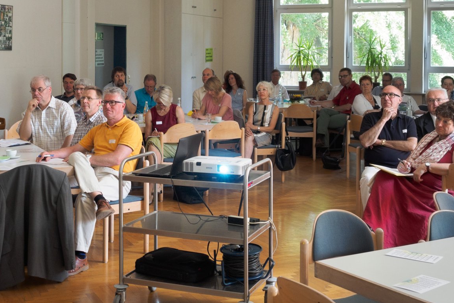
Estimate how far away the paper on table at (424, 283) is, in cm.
251.0
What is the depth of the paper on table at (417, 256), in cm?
289.5
